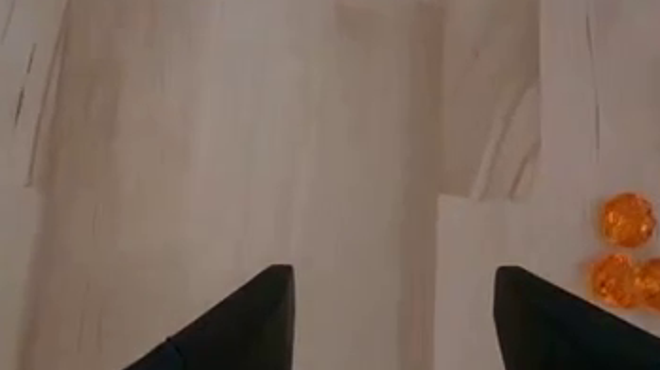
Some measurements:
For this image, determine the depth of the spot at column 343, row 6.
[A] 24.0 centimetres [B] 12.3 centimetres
A
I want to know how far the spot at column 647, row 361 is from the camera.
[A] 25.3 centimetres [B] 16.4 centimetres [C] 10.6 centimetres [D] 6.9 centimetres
D
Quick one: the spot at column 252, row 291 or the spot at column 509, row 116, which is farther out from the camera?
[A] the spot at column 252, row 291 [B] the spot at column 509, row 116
B
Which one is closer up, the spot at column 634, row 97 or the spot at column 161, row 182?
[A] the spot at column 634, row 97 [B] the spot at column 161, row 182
B
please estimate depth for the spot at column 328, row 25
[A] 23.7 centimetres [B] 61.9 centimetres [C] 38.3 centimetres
A
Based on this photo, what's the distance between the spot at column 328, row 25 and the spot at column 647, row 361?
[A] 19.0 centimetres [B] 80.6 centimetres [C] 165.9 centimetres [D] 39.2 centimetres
A
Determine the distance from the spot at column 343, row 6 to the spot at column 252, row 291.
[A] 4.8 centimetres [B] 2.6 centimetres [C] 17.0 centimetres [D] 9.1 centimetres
C
